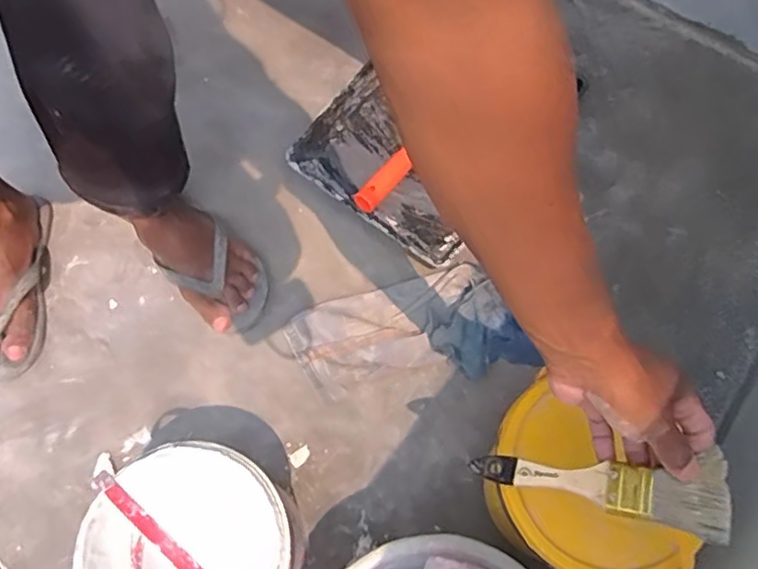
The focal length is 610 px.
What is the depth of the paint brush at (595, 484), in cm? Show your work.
Edge pixels: (474, 472), (726, 460)
Real span across the view ≈ 18.3 cm
Apparent span = √((726 − 474)² + (472 − 460)²) = 252 px
Distance = focal length × real span ÷ apparent span = 610 × 18.3 ÷ 252 = 44.3 cm
